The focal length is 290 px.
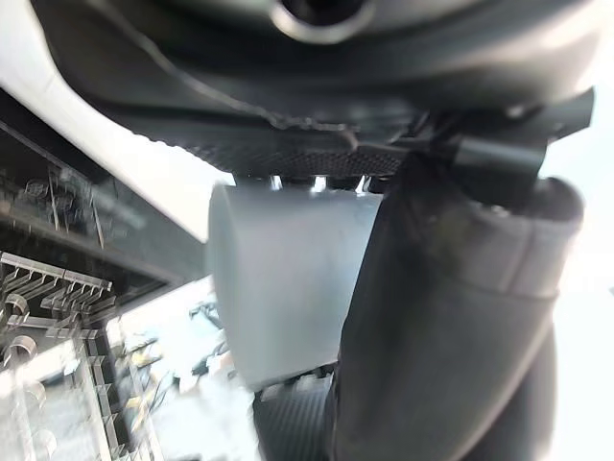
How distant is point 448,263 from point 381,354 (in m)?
0.02

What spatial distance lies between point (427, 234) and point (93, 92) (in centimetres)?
6.2

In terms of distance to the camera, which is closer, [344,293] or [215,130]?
[215,130]

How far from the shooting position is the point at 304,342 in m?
0.08

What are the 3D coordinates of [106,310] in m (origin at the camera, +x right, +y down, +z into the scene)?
(-0.418, 0.124, 0.556)

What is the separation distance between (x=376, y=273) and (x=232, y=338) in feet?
0.15

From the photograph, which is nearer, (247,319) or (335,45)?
(335,45)

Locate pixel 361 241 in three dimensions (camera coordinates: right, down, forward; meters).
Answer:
(0.013, -0.002, 0.088)

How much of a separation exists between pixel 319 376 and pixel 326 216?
0.05m

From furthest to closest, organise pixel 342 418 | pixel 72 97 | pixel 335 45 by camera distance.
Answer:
1. pixel 72 97
2. pixel 342 418
3. pixel 335 45

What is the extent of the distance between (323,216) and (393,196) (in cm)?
3.0

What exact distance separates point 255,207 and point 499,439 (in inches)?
3.02

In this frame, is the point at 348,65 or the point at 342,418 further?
the point at 342,418

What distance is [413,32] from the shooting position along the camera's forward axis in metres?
0.04

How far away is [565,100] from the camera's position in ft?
0.15

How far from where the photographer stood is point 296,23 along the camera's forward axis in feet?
0.12

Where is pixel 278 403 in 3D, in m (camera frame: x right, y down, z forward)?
(-0.012, 0.046, 0.085)

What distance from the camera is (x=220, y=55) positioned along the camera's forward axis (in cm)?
4.0

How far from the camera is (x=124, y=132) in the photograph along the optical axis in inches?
8.40

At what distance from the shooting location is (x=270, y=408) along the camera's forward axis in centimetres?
8.5

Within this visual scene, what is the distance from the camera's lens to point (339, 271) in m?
0.09

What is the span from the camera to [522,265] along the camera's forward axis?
0.153 ft

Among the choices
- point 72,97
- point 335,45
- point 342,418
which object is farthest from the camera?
point 72,97
